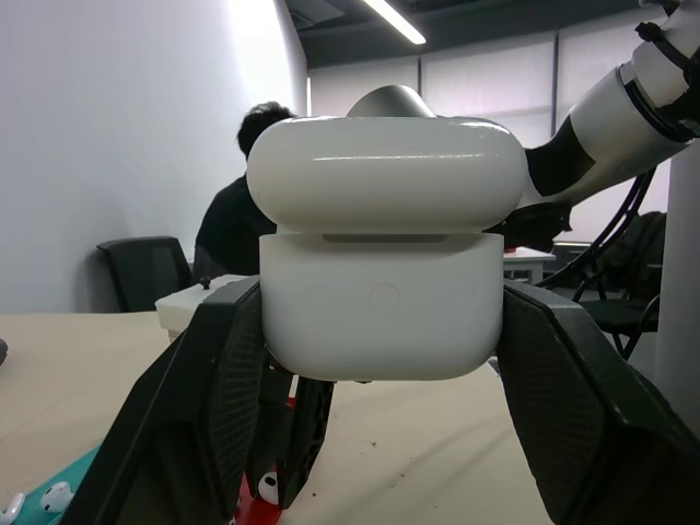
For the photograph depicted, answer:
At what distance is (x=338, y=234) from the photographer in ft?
0.28

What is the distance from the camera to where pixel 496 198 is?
2.99 inches

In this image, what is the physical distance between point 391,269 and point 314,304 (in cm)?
1.7

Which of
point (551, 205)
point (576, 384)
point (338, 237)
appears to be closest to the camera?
point (576, 384)

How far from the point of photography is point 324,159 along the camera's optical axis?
0.245 feet

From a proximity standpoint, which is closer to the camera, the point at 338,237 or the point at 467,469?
the point at 338,237

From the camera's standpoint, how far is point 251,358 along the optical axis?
0.267 ft

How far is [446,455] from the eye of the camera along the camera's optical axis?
339 mm

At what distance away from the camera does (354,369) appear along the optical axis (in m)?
0.09

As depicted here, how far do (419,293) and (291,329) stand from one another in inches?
1.03

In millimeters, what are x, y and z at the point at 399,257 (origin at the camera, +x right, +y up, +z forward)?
(10, 1, 84)

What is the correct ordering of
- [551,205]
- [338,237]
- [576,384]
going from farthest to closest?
[551,205] → [338,237] → [576,384]

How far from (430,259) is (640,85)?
0.27 m

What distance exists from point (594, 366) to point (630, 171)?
0.29 meters

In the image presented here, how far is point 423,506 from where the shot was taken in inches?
10.97

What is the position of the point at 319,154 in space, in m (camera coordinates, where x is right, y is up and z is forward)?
(-0.005, 0.019, 0.075)

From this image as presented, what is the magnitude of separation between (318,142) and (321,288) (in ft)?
0.09

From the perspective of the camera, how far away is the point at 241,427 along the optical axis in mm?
73

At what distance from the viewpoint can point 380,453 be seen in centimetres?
34.1

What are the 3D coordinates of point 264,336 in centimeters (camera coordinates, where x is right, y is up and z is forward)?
(-1.8, -1.5, 9.1)

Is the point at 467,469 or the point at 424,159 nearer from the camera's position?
the point at 424,159

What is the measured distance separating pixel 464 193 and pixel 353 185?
1.9 centimetres
